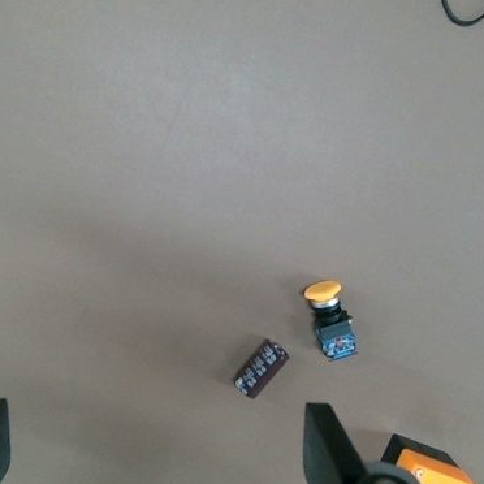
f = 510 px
the small dark chip left or right of hand: right
the small dark chip z distance from camera (inches): 21.3
